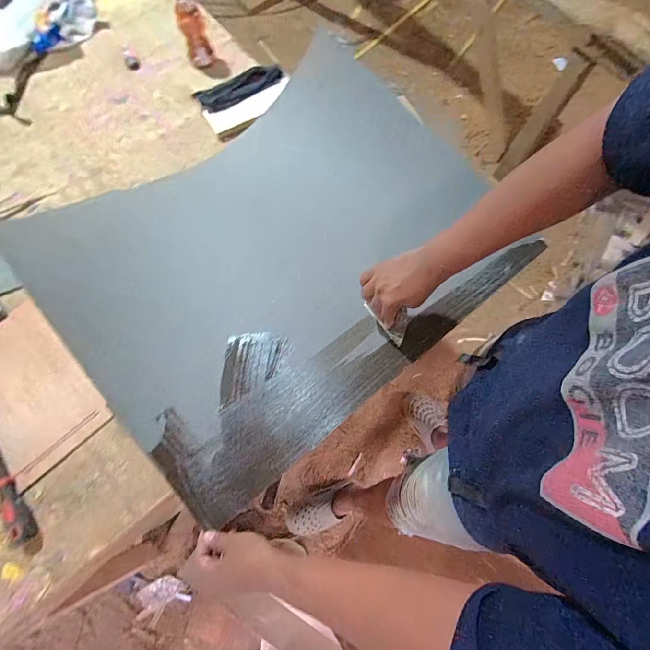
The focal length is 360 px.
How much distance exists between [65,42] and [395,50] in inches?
72.17

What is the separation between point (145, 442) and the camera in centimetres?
57.1

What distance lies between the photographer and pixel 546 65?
2.114m

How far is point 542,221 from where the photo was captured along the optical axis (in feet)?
1.406

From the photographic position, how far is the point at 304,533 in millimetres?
1174

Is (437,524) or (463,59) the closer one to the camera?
(437,524)

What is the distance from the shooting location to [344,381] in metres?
0.630

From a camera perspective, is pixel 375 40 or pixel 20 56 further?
pixel 375 40

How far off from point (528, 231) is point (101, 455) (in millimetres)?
734

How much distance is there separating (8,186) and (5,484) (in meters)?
0.611

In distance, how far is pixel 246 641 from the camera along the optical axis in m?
1.151

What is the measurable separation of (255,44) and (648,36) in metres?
2.063

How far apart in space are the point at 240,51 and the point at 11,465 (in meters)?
1.019

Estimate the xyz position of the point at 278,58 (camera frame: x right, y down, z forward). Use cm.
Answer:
(-27.4, -167.2, 243.6)

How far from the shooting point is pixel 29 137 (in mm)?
875

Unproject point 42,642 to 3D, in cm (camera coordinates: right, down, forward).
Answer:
(-93.4, 106.5, 120.9)

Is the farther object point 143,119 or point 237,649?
point 237,649

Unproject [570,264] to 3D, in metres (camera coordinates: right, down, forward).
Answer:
(1.185, -0.283, 1.672)

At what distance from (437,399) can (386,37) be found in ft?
7.039

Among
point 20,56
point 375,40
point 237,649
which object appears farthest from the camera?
point 375,40

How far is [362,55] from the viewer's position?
2040 millimetres

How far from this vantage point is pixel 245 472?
580 mm

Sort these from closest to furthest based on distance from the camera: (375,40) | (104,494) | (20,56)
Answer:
(104,494)
(20,56)
(375,40)
